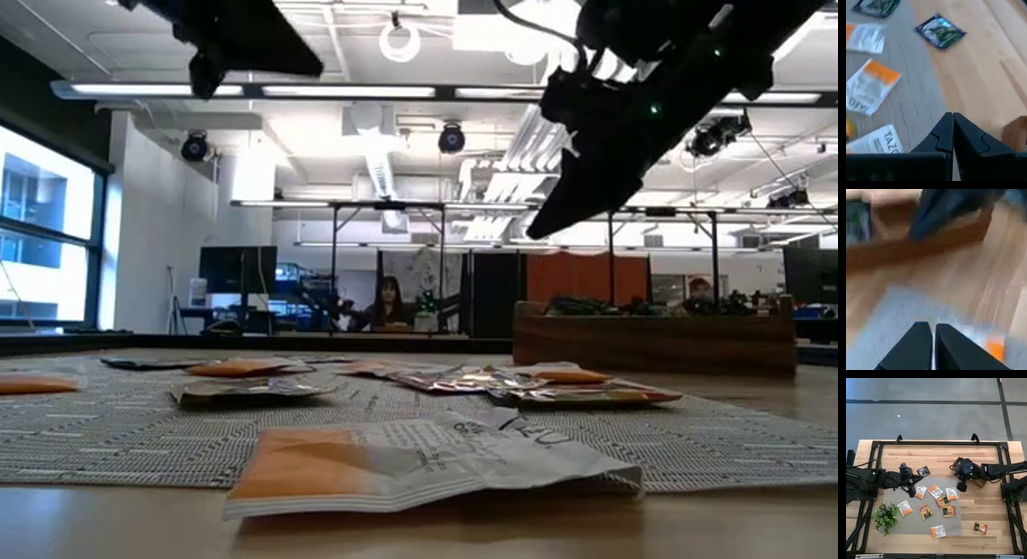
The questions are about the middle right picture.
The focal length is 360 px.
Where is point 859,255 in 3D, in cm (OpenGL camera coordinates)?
(-9.6, 3.0, -43.4)

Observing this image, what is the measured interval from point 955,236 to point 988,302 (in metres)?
0.107

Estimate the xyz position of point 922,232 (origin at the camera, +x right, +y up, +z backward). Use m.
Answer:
(-0.013, 0.042, -0.316)

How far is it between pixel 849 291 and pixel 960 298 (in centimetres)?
13.6

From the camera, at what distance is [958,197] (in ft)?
0.995

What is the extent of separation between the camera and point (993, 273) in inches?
19.38

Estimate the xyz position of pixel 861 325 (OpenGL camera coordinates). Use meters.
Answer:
(-0.083, -0.051, -0.388)

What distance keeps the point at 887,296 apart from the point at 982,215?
17.8 cm

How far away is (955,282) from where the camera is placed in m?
0.465

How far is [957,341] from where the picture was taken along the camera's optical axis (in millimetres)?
92

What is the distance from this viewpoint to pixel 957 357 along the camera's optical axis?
8.3cm

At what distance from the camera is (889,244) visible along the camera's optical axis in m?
0.444

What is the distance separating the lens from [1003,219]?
59.1 cm

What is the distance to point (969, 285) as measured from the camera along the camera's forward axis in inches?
18.37

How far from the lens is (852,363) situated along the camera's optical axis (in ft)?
1.153
